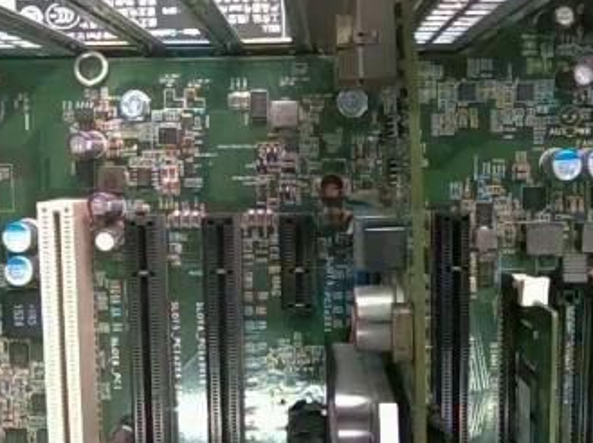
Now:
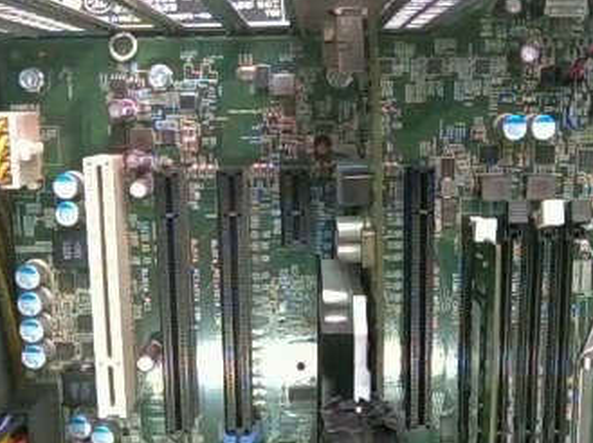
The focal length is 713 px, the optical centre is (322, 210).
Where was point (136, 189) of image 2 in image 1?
[102, 241]
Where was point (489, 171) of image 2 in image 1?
[534, 219]
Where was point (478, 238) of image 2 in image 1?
[526, 301]
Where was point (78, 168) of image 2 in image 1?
[33, 215]
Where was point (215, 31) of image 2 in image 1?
[202, 50]
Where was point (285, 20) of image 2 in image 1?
[287, 37]
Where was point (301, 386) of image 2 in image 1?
out of view
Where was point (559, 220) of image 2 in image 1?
out of view
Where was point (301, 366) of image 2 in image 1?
out of view
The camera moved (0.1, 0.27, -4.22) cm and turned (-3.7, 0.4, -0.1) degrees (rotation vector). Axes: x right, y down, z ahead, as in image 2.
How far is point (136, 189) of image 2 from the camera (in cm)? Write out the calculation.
Same point in image 1: (102, 241)
Lens distortion: small
With the camera's turn undone = (102, 241) rotated by (3.7, -0.4, 0.1) degrees = (97, 195)
Shift in x = 97 - 136 = -39 px
Pixels from centre = 97 - 322 = -225 px
Depth = (focal length * move right - pixels from centre * move ahead) / shift = (713 * 0.1 - (-225) * (-4.22)) / (-39) = (71.3 - 949.5) / (-39) = -878.2 / (-39) = 22.5 cm
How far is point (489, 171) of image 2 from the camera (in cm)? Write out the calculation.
Same point in image 1: (534, 219)
Lens distortion: small
With the camera's turn undone = (534, 219) rotated by (3.7, -0.4, 0.1) degrees = (529, 173)
Shift in x = 529 - 489 = 40 px
Pixels from centre = 529 - 322 = 207 px
Depth = (focal length * move right - pixels from centre * move ahead) / shift = (713 * 0.1 - 207 * (-4.22)) / 40 = (71.3 - (-873.54)) / 40 = 944.84 / 40 = 23.6 cm
